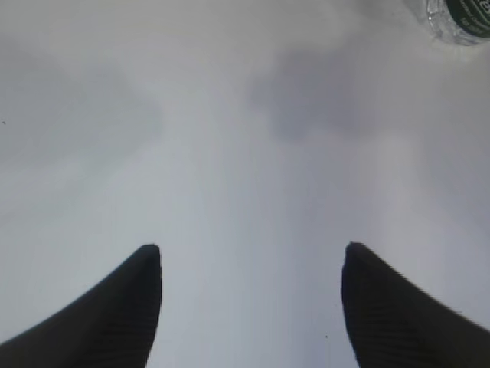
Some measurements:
Relative to the gripper, how far over to the left or right is the bottle at [460, 22]? Roughly is fine.
Right by 14 centimeters
Forward gap along the tool axis between gripper tips and the bottle at [460, 22]? Roughly is fine.
Roughly 17 centimeters
